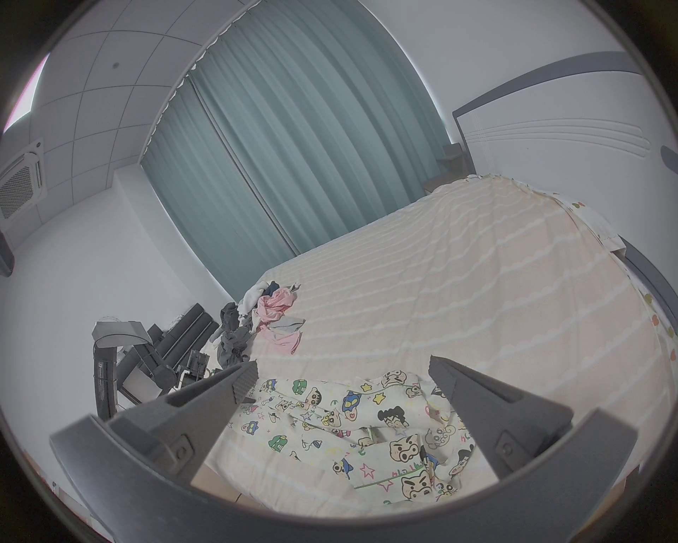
Give the depth of point (436,292) relative to the camera.
Point (436,292) sits about 17.2 inches away.

Point (216,148) nearer to the lens than point (281,113)?
no

please estimate depth for point (378,105)
It's roughly 42.6 inches from the lens.

Determine whether point (268,406) or point (275,299) is closer to the camera.
It's point (268,406).

How far does the camera sit from point (233,133)?
Somewhere near 52.5 inches.

